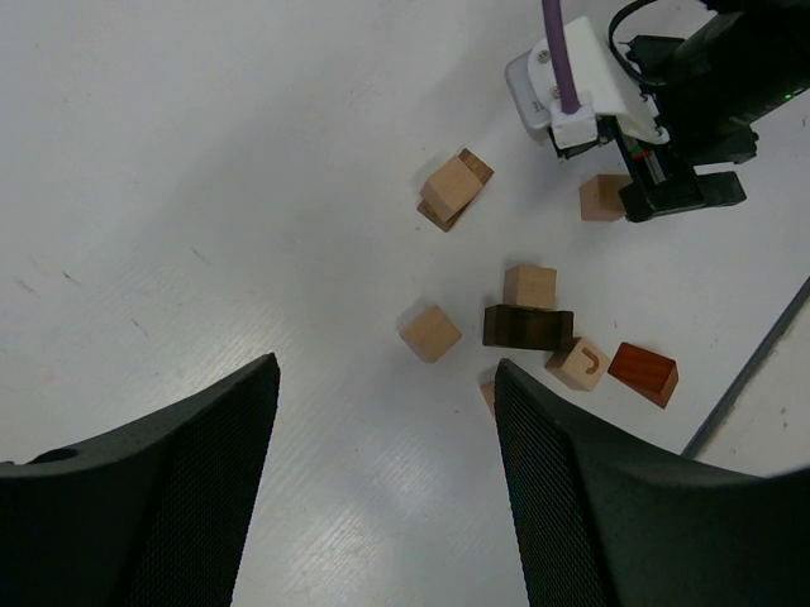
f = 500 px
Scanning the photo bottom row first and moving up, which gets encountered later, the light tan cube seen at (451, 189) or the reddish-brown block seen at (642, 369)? the light tan cube
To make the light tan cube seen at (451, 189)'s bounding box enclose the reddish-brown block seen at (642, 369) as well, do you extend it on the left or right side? right
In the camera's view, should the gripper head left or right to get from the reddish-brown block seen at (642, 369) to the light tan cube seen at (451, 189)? left
